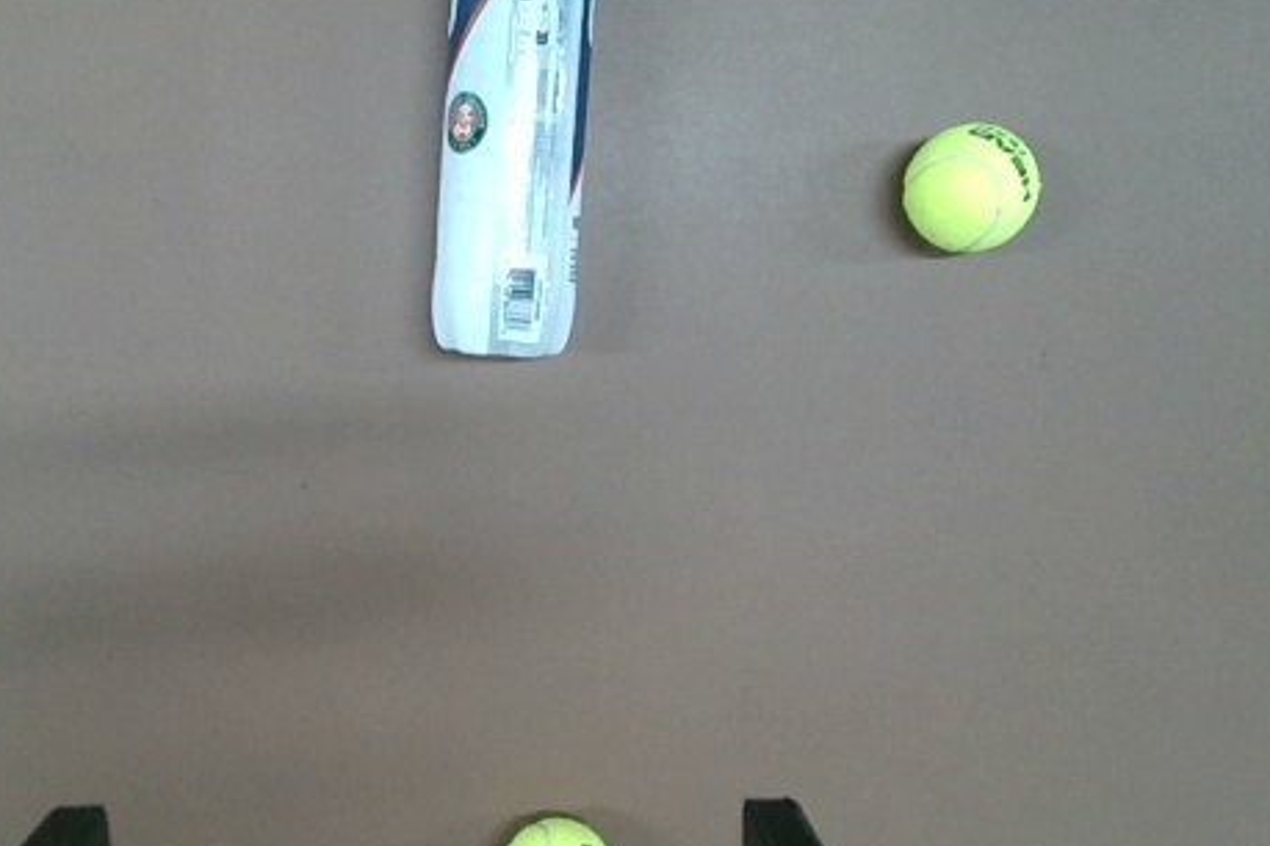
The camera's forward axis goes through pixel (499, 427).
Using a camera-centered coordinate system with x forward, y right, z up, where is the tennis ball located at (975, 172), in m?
(0.545, 0.243, 0.130)
